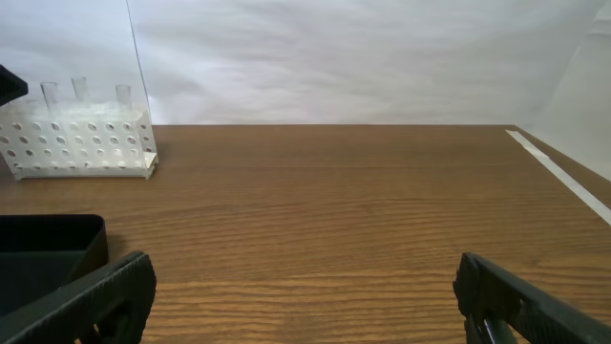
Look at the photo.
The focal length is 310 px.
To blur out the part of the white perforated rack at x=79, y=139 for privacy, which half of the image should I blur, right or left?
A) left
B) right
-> A
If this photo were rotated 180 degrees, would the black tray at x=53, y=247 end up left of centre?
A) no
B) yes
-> A
